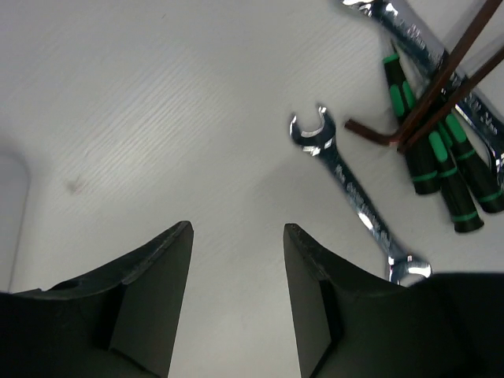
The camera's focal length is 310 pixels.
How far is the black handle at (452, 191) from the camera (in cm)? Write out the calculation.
True span: about 7.3 cm
Opposite edges: (429, 140), (471, 231)
Span in pixels = sqrt((471 - 429)^2 + (231 - 140)^2) = 100 px
Depth = focal length * true span / span in pixels = 310 * 7.3 / 100 = 22.6 cm
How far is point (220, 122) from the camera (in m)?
0.219
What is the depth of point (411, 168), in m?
0.215
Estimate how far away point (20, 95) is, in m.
0.219
